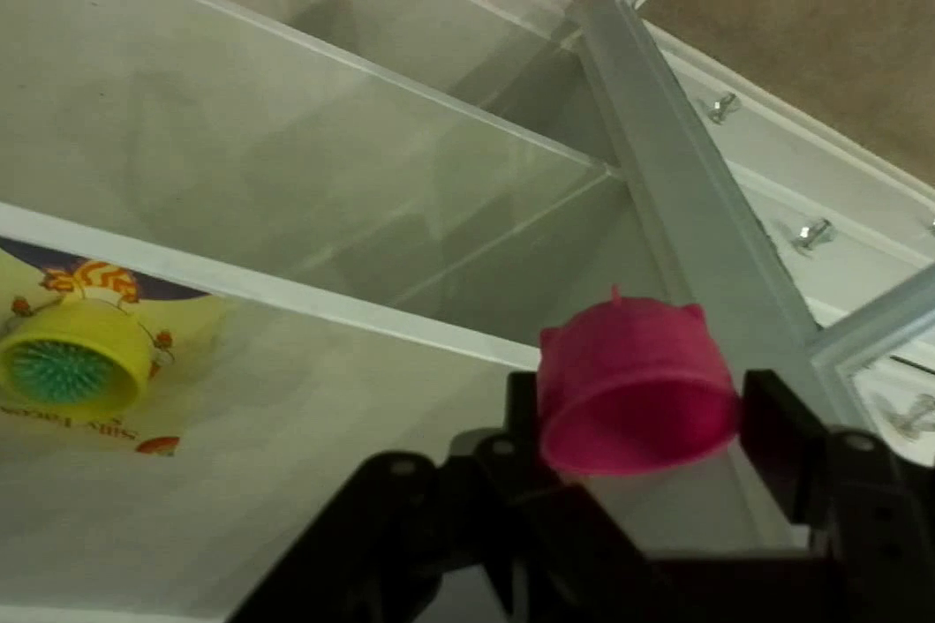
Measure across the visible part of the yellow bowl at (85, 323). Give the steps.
Actual size ≈ 5.6 cm
Edges: (59, 414), (82, 300)
Apparent size = √((82 − 59)² + (414 − 300)²) = 116 px
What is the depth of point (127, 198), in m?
0.578
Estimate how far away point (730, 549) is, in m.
0.420
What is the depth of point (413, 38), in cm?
78.5
